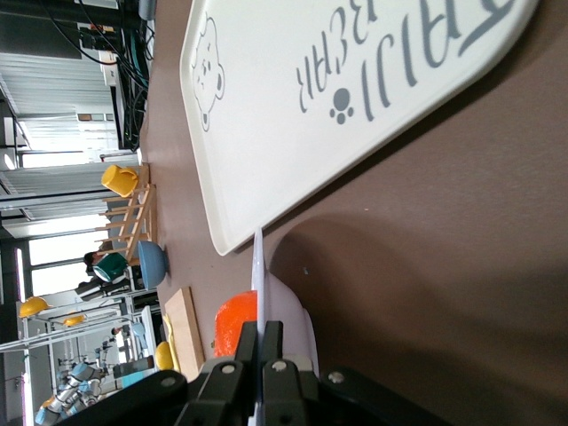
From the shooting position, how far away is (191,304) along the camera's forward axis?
0.66 m

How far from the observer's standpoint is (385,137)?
0.15 meters

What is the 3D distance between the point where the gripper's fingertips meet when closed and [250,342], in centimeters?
2.7

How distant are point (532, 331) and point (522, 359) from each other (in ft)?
0.04

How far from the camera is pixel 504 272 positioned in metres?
0.12

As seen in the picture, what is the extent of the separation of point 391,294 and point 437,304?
28mm

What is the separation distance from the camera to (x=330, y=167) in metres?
0.21

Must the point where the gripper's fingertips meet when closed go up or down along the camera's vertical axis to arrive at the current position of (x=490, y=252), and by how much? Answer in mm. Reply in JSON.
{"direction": "up", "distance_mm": 45}

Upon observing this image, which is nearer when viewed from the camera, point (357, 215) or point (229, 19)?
point (357, 215)

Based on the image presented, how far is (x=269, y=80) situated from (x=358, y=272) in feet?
0.52

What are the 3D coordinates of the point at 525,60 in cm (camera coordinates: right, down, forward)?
(7.8, -5.0, 11.0)

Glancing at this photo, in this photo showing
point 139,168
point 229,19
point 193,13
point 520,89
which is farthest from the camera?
point 139,168

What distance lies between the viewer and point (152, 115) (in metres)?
0.80

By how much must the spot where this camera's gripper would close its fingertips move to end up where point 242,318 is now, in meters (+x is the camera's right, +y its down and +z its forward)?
(-0.014, 0.000, 0.033)

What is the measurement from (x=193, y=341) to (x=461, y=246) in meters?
0.60

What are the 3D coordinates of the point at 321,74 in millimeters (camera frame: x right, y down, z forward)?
(21, -83, 203)

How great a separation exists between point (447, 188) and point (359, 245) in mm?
66

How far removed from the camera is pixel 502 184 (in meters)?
0.12

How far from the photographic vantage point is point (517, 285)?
0.399 feet

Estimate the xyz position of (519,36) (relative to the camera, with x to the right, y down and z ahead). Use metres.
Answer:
(0.076, -0.058, 0.111)

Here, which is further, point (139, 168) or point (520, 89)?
point (139, 168)

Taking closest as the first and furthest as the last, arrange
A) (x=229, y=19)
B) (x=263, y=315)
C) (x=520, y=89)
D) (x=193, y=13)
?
1. (x=520, y=89)
2. (x=263, y=315)
3. (x=229, y=19)
4. (x=193, y=13)

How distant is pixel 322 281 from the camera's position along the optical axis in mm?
236

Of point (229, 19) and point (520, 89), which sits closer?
point (520, 89)

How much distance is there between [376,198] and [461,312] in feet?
0.22

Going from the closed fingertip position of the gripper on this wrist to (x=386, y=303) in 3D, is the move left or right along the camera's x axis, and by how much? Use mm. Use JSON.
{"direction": "right", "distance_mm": 64}

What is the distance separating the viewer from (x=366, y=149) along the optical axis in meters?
0.17
